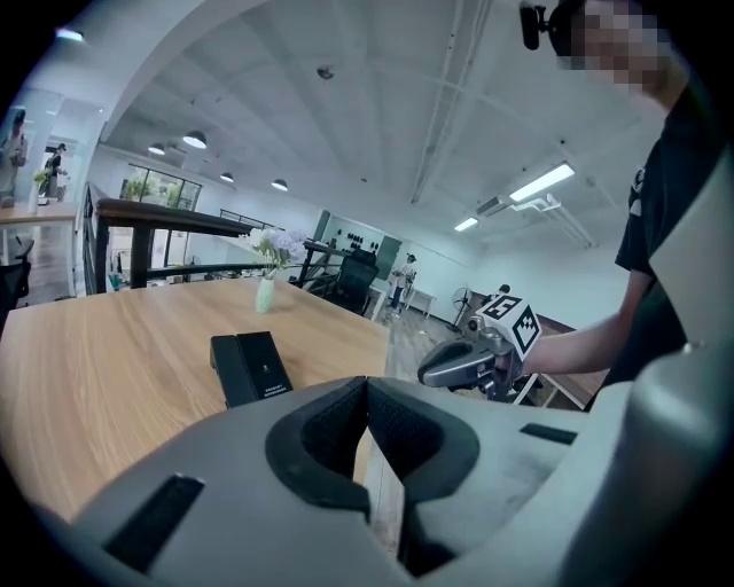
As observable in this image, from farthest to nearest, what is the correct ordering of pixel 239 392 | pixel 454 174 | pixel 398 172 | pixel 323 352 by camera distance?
pixel 398 172, pixel 454 174, pixel 323 352, pixel 239 392

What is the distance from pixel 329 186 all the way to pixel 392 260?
3112 millimetres

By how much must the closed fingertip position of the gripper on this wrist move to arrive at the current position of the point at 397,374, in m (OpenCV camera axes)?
(0.355, 0.880, 1.766)

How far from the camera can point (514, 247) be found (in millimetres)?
3472

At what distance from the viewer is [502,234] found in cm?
374.9

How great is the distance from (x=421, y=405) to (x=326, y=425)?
4.3cm

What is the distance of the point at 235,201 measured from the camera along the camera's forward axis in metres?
5.027

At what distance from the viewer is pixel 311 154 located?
376.2 cm

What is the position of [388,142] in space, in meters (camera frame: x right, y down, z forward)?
(0.431, -2.923, 2.709)

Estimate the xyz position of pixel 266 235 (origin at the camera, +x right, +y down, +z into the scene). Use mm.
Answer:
(-304, -179, 475)

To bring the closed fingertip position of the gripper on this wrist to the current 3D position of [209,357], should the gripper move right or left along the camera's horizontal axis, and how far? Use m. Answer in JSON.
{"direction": "left", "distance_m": 0.356}

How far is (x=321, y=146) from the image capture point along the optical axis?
10.961ft

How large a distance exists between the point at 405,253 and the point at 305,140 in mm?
4168

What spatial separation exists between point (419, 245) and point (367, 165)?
2.775 meters

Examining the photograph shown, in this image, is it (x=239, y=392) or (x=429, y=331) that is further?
(x=429, y=331)

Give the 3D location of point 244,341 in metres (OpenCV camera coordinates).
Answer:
(-0.225, 0.089, 0.279)

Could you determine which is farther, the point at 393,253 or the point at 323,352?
the point at 393,253

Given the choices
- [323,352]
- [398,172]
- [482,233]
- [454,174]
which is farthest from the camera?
[482,233]

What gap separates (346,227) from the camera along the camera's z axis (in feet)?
17.984

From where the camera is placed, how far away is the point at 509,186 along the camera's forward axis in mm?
2315

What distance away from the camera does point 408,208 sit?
495.3cm

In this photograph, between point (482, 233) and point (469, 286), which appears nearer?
point (482, 233)

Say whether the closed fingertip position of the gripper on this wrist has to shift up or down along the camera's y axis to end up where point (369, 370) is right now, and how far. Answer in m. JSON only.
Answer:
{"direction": "down", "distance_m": 0.189}

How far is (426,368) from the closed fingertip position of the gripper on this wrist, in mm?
146

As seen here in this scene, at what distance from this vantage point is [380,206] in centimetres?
498.6

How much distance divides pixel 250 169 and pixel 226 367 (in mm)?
7424

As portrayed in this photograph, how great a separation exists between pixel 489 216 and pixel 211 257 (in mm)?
6826
